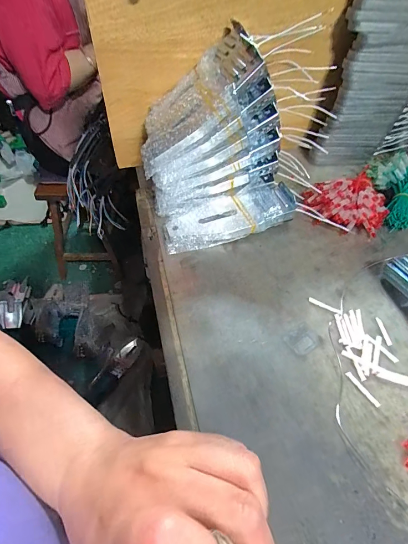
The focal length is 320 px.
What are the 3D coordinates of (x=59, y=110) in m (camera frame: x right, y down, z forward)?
(-0.382, -0.427, 0.847)

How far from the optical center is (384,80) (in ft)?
1.487

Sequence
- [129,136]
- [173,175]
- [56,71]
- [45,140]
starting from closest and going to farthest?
[173,175] → [129,136] → [56,71] → [45,140]

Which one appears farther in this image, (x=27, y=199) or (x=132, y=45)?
(x=27, y=199)

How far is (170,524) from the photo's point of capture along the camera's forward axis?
4.40 inches

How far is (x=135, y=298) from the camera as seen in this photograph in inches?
51.49

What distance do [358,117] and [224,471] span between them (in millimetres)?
531

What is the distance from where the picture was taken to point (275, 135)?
1.411 feet

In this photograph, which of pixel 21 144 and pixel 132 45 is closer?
pixel 132 45

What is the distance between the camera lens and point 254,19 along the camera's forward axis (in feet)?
1.390

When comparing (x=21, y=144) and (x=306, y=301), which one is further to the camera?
(x=21, y=144)

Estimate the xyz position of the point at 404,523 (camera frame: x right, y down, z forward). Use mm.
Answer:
(155, 194, 247)

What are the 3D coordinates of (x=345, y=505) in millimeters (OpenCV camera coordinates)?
(112, 185, 254)

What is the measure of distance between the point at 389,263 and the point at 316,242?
96 mm

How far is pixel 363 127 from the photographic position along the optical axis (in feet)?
1.660

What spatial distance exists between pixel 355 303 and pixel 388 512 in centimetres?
20.0

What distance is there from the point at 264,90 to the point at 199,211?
0.545 feet

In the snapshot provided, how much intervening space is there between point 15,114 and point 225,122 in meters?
0.796

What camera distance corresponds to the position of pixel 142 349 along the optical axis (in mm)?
1178

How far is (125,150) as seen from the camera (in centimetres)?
52.9

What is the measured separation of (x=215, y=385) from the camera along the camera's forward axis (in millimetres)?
316

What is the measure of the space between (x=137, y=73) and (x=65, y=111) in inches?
19.70

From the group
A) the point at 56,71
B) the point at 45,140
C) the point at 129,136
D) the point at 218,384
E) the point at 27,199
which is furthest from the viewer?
the point at 27,199
